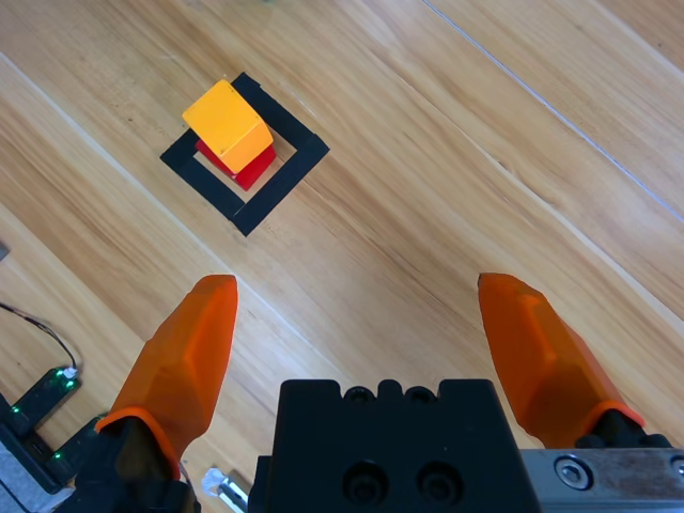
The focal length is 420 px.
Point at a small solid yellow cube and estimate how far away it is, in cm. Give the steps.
Pixel: (221, 118)
Edges: (201, 96), (256, 156)
Size in pixels = √((256 - 201)² + (156 - 96)²) = 81 px
Physical size ≈ 5.3 cm
Distance from the camera = focal length · physical size / size in pixels = 420 · 5.3 / 81 = 27.5 cm
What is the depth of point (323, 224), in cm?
34.8
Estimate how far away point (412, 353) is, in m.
0.339
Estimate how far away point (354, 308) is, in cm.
34.2
